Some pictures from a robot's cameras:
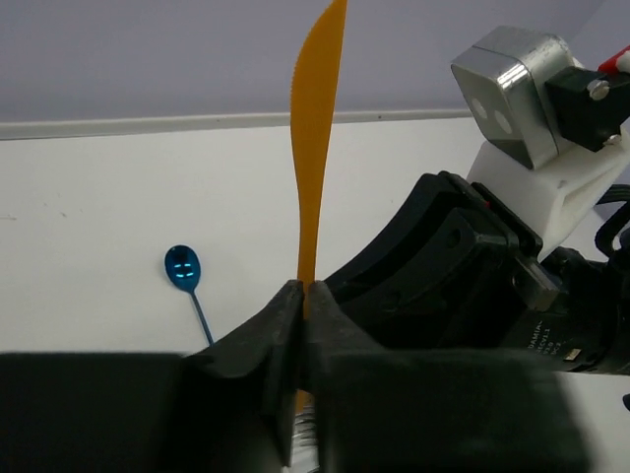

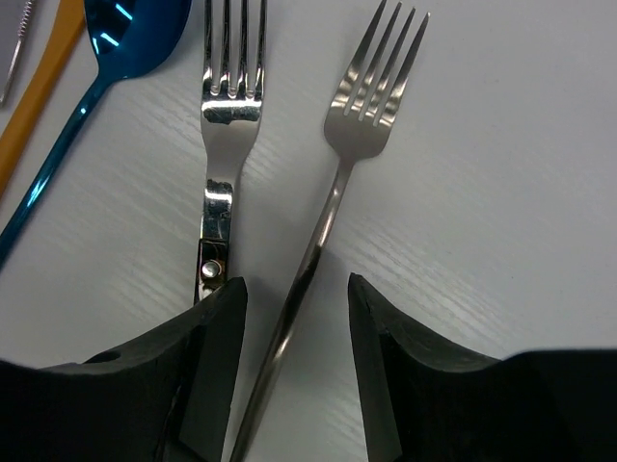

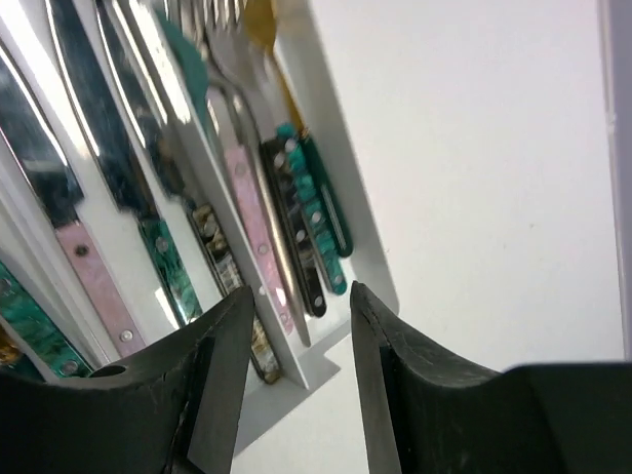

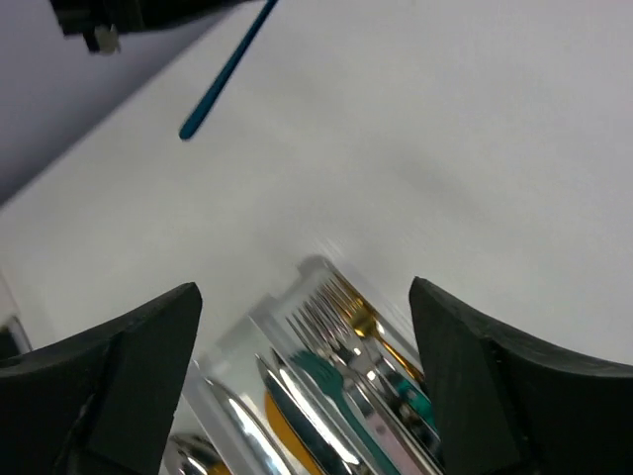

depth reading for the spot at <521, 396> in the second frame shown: 3.4 centimetres
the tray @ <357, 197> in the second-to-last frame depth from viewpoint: 24.5 centimetres
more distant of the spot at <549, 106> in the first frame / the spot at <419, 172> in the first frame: The spot at <419, 172> in the first frame
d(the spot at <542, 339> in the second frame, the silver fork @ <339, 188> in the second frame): 11.7 centimetres
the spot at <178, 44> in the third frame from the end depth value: 14.8 centimetres
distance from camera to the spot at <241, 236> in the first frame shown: 51.5 centimetres
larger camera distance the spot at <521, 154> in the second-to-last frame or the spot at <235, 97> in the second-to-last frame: The spot at <521, 154> in the second-to-last frame
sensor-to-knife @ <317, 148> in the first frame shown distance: 13.2 centimetres
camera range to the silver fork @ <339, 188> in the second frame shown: 15.8 centimetres
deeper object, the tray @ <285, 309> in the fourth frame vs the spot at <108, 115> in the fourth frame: The spot at <108, 115> in the fourth frame
